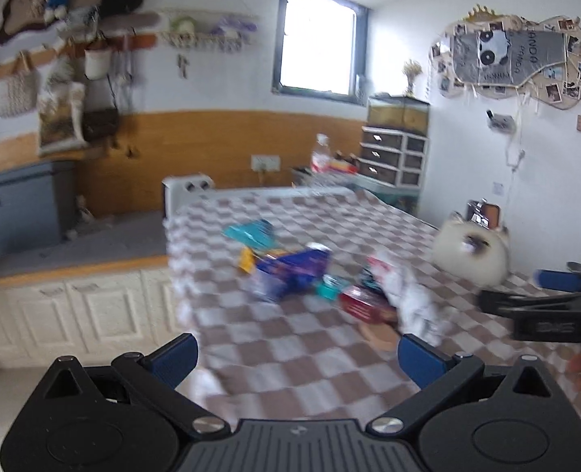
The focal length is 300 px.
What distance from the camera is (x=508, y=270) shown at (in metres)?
0.49

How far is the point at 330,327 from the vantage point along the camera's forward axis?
361 mm

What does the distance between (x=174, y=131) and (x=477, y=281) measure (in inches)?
59.65

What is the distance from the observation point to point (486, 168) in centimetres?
112.9

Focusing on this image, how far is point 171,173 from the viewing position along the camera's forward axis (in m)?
1.53

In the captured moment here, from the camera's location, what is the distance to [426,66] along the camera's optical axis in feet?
4.43

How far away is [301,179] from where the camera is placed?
1657 millimetres

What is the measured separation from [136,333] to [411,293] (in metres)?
1.21

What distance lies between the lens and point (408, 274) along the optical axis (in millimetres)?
330

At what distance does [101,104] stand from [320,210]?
127.7 centimetres

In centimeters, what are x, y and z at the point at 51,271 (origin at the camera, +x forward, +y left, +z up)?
(89.5, 92.0, -10.7)

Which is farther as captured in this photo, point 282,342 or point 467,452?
point 282,342

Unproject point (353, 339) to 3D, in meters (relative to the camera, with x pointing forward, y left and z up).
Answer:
(0.343, -0.076, -0.123)

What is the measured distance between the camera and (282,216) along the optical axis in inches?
31.57

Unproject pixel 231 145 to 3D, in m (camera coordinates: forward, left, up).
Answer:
(1.613, 0.323, 0.506)

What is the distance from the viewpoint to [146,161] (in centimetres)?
145.2

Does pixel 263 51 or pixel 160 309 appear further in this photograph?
pixel 263 51

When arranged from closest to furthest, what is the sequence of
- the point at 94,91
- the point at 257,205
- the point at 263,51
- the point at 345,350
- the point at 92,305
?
the point at 345,350, the point at 257,205, the point at 92,305, the point at 94,91, the point at 263,51

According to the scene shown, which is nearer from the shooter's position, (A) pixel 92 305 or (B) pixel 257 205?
(B) pixel 257 205

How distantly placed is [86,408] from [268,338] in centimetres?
29.3

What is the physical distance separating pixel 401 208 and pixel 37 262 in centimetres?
173.7

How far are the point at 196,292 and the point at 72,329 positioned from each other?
1.05 meters

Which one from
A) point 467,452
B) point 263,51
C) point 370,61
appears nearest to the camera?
point 467,452
